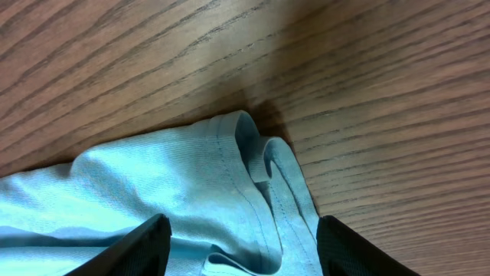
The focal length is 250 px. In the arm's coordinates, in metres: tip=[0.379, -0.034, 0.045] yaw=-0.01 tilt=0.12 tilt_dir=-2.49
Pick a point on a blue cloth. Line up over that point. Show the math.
Blue cloth: pixel (204, 172)
Going straight down, the gripper lands at: (248, 182)
Gap right in the image ≈ -0.021 m
Gap up in the image ≈ 0.002 m
Image right, in the arm's axes = (cos(yaw), sin(yaw)) = (cos(-0.01), sin(-0.01)) = (1.000, -0.010)
Image up, in the arm's axes = (-sin(yaw), cos(yaw)) = (0.010, 1.000)
Move = gap right × image right + gap up × image up = -0.021 × (1.000, -0.010) + 0.002 × (0.010, 1.000) = (-0.021, 0.002) m
Target = tip + move = (0.379, -0.034) + (-0.021, 0.002) = (0.358, -0.032) m
Length of the move = √((-0.021)² + 0.002²) = 0.021 m
Lined up already (within 0.02 m)? 0.021 ≥ 0.02, so no
